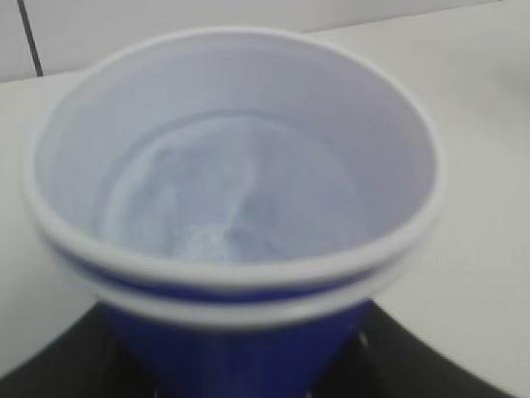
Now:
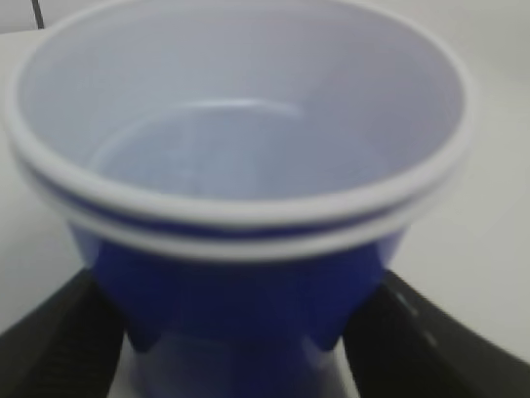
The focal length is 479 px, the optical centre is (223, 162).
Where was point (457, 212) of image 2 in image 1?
[418, 254]
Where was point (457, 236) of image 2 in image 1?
[417, 277]
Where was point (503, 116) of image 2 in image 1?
[463, 158]
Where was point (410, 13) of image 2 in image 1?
[383, 52]
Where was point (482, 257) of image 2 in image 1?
[438, 297]
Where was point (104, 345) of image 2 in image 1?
on the gripper
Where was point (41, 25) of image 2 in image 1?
[40, 73]
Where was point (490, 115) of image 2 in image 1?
[452, 157]
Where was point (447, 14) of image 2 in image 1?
[417, 52]
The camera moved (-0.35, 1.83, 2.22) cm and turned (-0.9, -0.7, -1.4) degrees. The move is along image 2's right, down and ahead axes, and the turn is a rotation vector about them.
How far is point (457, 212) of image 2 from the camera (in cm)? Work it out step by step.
In image 1: (418, 254)
Lens distortion: small
Corrected for the turn = (418, 254) rotated by (0.9, 0.7, 1.4) degrees = (422, 251)
Disparity in y = 251 − 212 = 39 px
Pixels from centre = 251 − 162 = 89 px
Depth = (focal length × move down − pixels from centre × move ahead) ÷ disparity = (479 × 1.83 − 89 × 2.22) ÷ 39 = (876.57 − 197.58) ÷ 39 = 678.99 ÷ 39 = 17.4 cm
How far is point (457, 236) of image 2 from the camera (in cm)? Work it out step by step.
In image 1: (417, 277)
Lens distortion: small
Corrected for the turn = (417, 277) rotated by (0.9, 0.7, 1.4) degrees = (420, 274)
Disparity in y = 274 − 236 = 38 px
Pixels from centre = 274 − 162 = 112 px
Depth = (focal length × move down − pixels from centre × move ahead) ÷ disparity = (479 × 1.83 − 112 × 2.22) ÷ 38 = (876.57 − 248.64) ÷ 38 = 627.93 ÷ 38 = 16.5 cm
